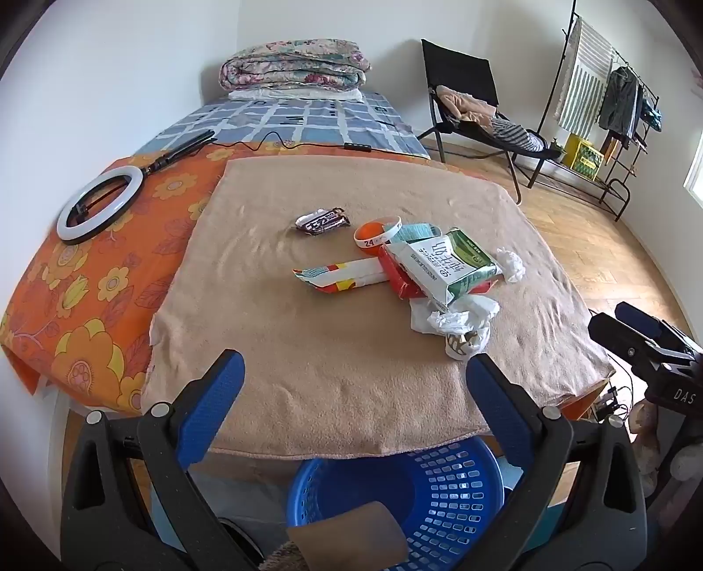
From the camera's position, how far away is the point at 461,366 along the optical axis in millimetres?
268

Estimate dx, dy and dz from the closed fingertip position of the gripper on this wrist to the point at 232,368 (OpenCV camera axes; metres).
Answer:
(-0.046, 0.000, -0.037)

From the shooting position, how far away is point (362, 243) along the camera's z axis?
1.132ft

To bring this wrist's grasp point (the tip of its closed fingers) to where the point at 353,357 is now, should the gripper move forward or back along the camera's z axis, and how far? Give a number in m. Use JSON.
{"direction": "forward", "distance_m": 0.130}

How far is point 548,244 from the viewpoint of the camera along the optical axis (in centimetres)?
106.1

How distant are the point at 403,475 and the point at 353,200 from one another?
50.5cm

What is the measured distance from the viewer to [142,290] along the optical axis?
27.8cm

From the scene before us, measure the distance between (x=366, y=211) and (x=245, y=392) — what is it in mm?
316

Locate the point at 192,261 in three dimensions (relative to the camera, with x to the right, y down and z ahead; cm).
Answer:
(-20.8, -2.1, 30.8)

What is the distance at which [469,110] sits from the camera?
1118mm

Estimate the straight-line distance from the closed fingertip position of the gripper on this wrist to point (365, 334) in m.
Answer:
0.150

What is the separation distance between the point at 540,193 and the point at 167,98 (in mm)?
2180

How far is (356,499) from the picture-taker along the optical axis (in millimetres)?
371

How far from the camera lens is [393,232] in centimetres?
34.7

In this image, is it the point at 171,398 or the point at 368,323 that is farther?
the point at 368,323

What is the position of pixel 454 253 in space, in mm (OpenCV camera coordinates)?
(119, -29, 301)

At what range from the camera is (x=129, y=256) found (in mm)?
311

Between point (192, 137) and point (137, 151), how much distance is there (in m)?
0.225

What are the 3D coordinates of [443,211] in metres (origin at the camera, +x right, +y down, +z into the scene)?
(0.165, -0.120, 0.462)

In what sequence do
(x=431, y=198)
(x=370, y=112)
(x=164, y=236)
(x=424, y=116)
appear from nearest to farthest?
(x=164, y=236) < (x=431, y=198) < (x=370, y=112) < (x=424, y=116)

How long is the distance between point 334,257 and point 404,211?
16.7 cm

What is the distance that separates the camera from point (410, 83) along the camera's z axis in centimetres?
143.3

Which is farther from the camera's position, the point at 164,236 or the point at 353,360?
the point at 164,236

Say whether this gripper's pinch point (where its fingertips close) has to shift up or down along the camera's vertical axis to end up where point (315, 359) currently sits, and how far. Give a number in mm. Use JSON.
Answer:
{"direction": "down", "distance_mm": 44}

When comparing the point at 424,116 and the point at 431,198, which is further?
the point at 424,116

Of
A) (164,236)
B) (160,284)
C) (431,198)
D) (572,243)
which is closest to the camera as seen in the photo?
(160,284)

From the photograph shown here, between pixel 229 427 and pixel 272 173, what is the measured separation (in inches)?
16.83
